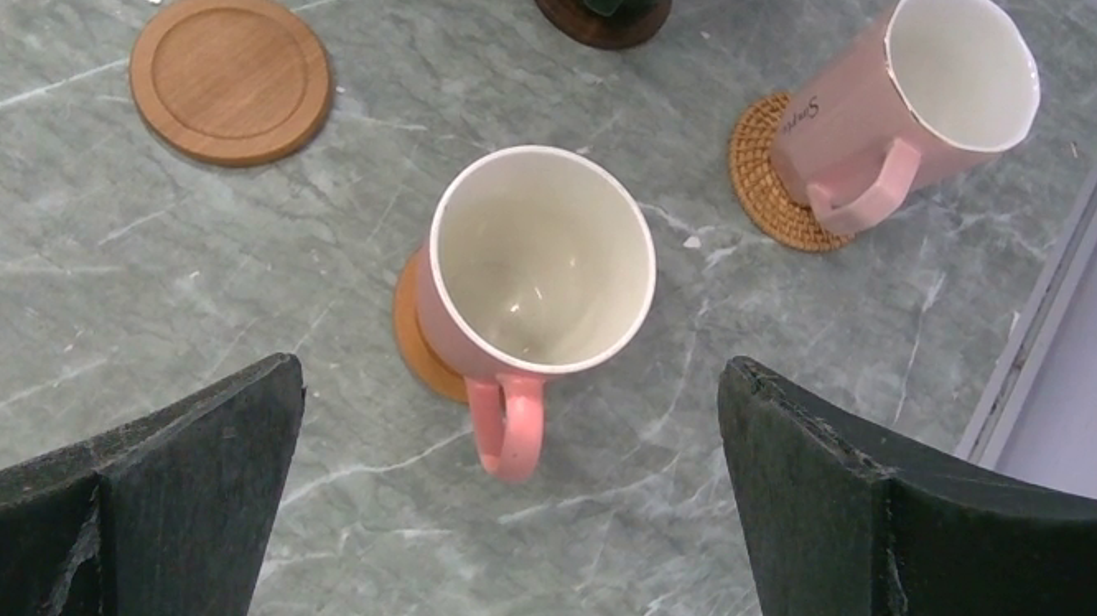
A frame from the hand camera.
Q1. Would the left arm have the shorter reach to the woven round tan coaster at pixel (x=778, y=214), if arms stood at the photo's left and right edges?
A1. No

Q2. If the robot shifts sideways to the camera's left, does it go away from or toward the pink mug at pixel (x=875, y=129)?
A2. Away from

